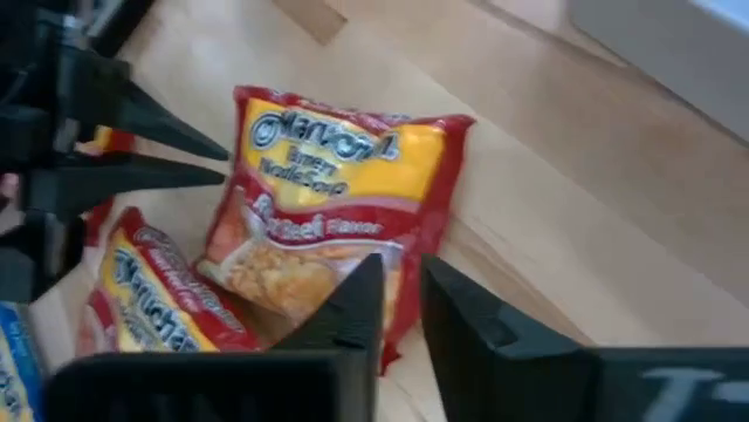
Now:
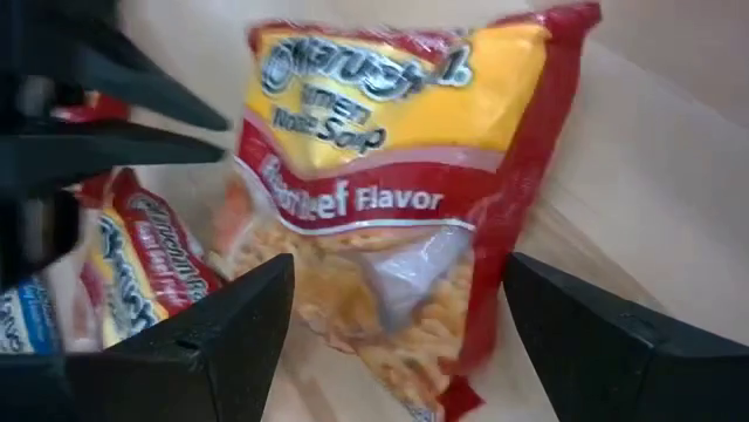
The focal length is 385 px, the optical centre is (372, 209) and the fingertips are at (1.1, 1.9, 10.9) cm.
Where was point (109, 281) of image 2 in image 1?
[124, 302]
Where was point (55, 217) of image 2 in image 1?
[69, 240]
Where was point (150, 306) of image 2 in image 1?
[174, 313]
